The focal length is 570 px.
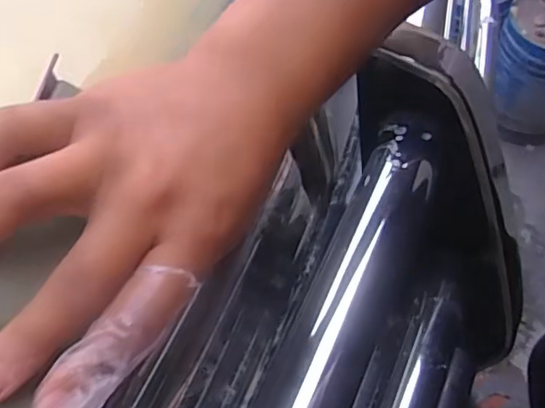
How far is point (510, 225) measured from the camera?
4.797 ft

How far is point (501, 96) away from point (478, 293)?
37.91 inches

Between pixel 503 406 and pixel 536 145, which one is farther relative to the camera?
pixel 536 145

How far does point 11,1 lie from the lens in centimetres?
28.1

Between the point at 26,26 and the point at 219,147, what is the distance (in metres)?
0.130

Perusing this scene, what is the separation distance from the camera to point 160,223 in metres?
0.207

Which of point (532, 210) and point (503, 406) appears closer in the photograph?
point (503, 406)

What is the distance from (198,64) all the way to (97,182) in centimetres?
6.7

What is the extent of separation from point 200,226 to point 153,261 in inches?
0.84

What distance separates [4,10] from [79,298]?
0.159 meters

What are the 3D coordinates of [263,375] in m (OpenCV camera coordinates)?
(-0.008, 0.152, 0.503)

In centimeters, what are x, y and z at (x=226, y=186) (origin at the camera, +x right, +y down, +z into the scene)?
(-1.8, -0.7, 22.0)

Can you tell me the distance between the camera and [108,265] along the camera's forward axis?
20.5 cm

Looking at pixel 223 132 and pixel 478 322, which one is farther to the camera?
pixel 478 322

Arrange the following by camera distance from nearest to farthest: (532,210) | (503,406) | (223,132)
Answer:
(223,132), (503,406), (532,210)

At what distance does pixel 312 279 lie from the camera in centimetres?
55.5

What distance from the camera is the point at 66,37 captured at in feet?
0.930

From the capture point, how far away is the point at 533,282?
1369mm

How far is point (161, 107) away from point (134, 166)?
0.029m

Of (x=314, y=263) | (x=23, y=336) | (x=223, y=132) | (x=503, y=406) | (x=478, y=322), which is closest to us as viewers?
(x=23, y=336)

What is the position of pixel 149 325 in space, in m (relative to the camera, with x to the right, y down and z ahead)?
(-0.043, 0.043, 0.202)

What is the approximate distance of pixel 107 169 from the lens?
207 millimetres

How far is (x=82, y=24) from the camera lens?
29.1cm
